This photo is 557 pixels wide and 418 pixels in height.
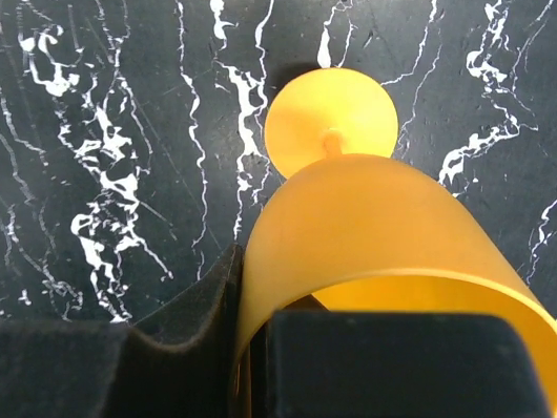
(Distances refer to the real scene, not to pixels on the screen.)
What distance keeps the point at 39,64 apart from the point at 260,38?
0.148 meters

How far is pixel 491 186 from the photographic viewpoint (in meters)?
0.312

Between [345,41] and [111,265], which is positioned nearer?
[345,41]

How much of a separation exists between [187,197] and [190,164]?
2.8 cm

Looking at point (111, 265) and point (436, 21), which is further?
point (111, 265)

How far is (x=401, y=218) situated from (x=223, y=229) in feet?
0.815

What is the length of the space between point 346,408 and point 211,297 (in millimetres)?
64

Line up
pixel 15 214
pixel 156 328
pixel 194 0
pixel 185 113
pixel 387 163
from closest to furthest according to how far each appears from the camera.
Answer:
pixel 156 328
pixel 387 163
pixel 194 0
pixel 185 113
pixel 15 214

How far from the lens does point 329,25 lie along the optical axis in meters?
0.261

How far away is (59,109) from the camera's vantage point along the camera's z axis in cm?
28.3

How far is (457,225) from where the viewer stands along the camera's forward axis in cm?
9.1

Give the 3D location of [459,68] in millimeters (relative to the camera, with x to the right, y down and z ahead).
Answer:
(120, -93, 273)

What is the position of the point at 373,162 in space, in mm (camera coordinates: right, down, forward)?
(27, -13, 116)

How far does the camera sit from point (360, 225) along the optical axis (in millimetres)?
88

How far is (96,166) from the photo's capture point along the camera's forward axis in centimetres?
30.2

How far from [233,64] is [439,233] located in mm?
220

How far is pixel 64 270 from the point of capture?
1.127 ft

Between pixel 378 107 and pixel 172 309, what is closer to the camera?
pixel 172 309

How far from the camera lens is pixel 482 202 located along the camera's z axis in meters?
0.318

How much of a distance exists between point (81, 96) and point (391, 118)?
0.206m

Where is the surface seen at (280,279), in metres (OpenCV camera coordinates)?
(0.000, 0.015, 0.086)

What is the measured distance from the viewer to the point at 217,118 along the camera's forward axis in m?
0.287

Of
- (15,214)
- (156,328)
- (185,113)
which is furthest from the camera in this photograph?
(15,214)
